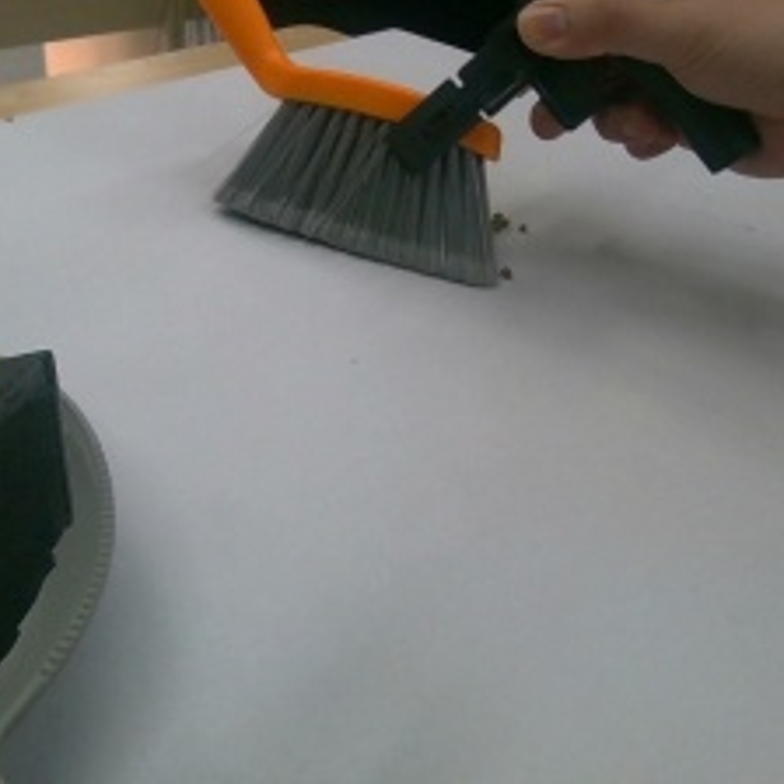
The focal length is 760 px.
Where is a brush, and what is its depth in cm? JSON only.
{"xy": [316, 183], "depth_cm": 36.1}
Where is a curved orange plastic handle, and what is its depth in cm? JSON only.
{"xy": [341, 92], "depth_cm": 35.0}
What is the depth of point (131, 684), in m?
0.18
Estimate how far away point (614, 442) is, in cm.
27.6
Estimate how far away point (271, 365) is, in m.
0.29
